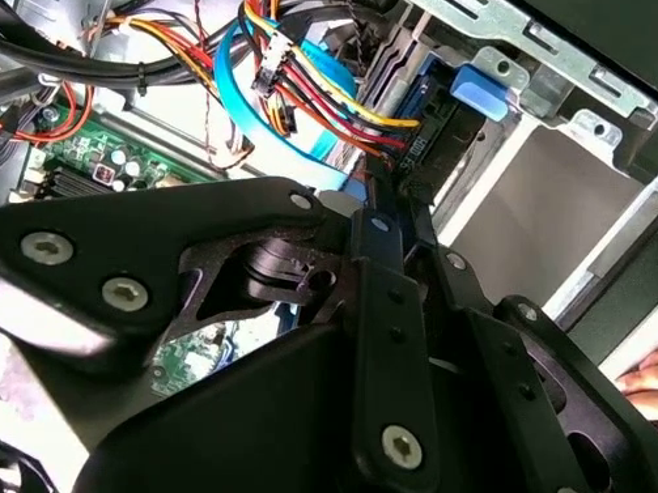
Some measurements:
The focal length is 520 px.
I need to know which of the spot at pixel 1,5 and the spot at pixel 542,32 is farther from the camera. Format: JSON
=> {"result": "spot at pixel 1,5"}
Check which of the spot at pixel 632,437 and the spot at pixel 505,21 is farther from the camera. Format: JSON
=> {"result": "spot at pixel 505,21"}
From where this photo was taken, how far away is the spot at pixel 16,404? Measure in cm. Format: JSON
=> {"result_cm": 7.2}
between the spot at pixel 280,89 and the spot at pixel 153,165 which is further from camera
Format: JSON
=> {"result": "spot at pixel 153,165"}
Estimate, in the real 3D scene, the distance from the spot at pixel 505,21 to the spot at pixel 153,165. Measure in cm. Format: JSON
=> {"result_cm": 23.6}
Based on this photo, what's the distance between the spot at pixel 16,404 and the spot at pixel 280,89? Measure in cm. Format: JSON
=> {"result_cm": 10.7}
